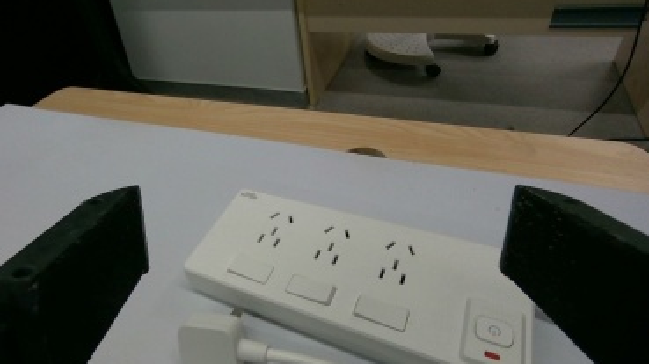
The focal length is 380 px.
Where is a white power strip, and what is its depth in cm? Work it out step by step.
Pixel: (398, 292)
Opposite edges: (196, 250), (531, 330)
Apparent span = √((531 − 196)² + (330 − 250)²) = 344 px
True span ≈ 21.1 cm
Depth = focal length × true span ÷ apparent span = 380 × 21.1 ÷ 344 = 23.3 cm
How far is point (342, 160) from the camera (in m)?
0.368
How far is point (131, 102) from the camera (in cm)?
57.4
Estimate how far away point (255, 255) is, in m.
0.265
